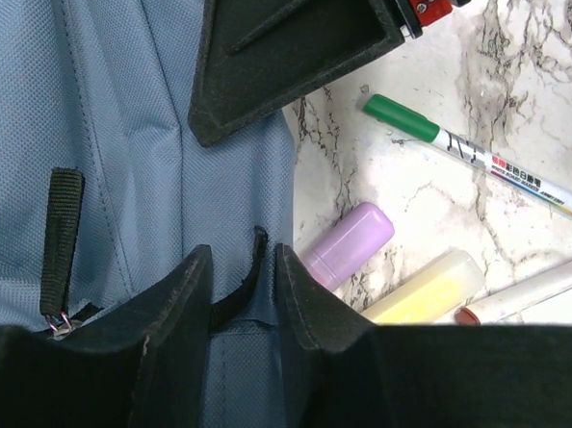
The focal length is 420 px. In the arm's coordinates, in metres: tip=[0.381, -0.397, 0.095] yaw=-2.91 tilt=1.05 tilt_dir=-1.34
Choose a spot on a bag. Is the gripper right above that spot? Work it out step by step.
Bag: at (76, 300)
Going straight down, the gripper lands at: (243, 255)
Error right in the image ~ -0.059 m
Error up in the image ~ -0.017 m
Image right, in the arm's axes = (cos(yaw), sin(yaw)) = (cos(-2.91), sin(-2.91)) = (-0.973, -0.230)
Image up, in the arm's axes = (-sin(yaw), cos(yaw)) = (0.230, -0.973)
Move = error right * image right + error up * image up = -0.059 * (-0.973, -0.230) + (-0.017) * (0.230, -0.973) = (0.053, 0.030) m
Goal = tip + move = (0.381, -0.397) + (0.053, 0.030) = (0.434, -0.367) m
Distance to move = sqrt(0.053**2 + 0.030**2) = 0.061 m
Lined up (within 0.02 m)? 0.061 >= 0.02, so no
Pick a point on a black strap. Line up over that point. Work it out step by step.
Black strap: at (67, 178)
Going straight down, the gripper lands at: (243, 255)
Error right in the image ~ -0.057 m
Error up in the image ~ 0.024 m
Image right, in the arm's axes = (cos(yaw), sin(yaw)) = (cos(-2.91), sin(-2.91)) = (-0.973, -0.230)
Image up, in the arm's axes = (-sin(yaw), cos(yaw)) = (0.230, -0.973)
Move = error right * image right + error up * image up = -0.057 * (-0.973, -0.230) + 0.024 * (0.230, -0.973) = (0.061, -0.010) m
Goal = tip + move = (0.381, -0.397) + (0.061, -0.010) = (0.442, -0.407) m
Distance to move = sqrt(0.061**2 + (-0.010)**2) = 0.062 m
Lined up already (within 0.02 m)? 0.062 >= 0.02, so no
